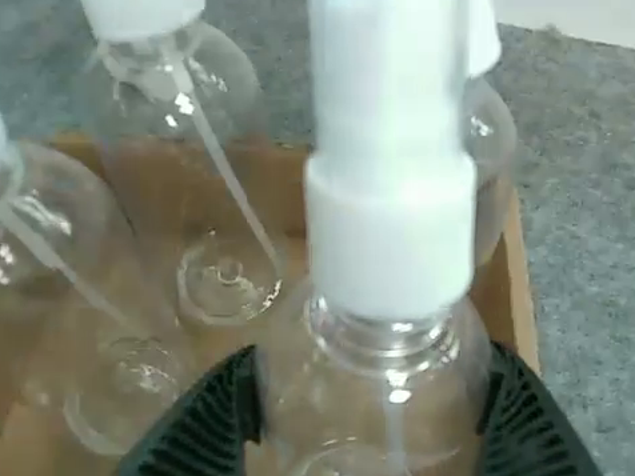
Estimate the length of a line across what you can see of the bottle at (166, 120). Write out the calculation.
Physical size ≈ 4.0 cm
Edge pixels: (93, 135), (262, 102)
Size in pixels = √((262 − 93)² + (135 − 102)²) = 172 px
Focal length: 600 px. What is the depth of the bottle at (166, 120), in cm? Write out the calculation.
Distance from the camera = focal length × physical size / size in pixels = 600 × 4.0 / 172 = 14.0 cm
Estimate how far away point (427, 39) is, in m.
0.062
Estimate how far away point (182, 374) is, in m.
0.183
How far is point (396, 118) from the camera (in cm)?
6.5
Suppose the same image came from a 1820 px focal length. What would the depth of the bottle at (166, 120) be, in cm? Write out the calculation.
Distance from the camera = focal length × physical size / size in pixels = 1820 × 4.0 / 172 = 42.3 cm
